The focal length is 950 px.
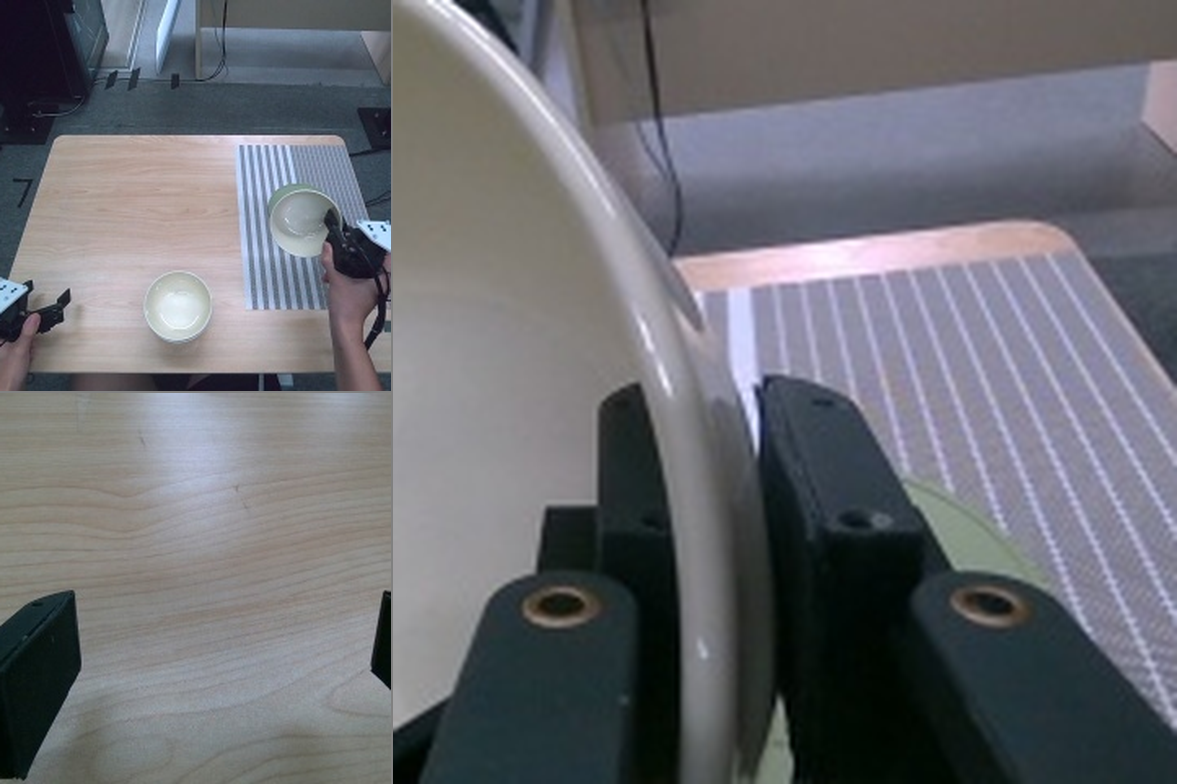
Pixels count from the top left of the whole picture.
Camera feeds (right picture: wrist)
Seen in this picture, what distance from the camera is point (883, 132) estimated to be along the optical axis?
2.314 m

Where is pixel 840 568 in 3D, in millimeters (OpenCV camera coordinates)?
(4, 14, 74)

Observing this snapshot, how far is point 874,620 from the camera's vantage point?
75mm

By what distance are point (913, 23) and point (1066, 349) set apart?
126.7 cm

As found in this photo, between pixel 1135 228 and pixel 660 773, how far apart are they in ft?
6.261

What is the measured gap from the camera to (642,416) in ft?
0.316

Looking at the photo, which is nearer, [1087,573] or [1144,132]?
[1087,573]

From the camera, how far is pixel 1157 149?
6.918 feet

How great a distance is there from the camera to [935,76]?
5.241 ft

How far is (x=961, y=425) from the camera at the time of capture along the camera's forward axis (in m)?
0.371

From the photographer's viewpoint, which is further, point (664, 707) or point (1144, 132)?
point (1144, 132)

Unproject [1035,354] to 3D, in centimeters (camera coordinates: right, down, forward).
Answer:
(10.0, -1.5, 40.5)

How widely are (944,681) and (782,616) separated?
0.021 metres

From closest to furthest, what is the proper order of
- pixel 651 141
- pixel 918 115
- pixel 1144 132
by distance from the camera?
1. pixel 651 141
2. pixel 1144 132
3. pixel 918 115

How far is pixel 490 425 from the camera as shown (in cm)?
16.2

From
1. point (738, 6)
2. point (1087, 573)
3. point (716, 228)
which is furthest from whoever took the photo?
point (716, 228)

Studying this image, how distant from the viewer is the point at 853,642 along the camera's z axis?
0.248 ft

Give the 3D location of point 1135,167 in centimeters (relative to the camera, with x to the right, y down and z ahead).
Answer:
(70.2, -45.7, 205.4)

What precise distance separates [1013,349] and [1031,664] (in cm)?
35.2

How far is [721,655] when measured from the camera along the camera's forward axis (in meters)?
0.073

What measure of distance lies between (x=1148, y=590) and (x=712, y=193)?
1.912 metres

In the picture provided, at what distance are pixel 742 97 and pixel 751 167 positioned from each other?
63.1 centimetres

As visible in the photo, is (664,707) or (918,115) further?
(918,115)
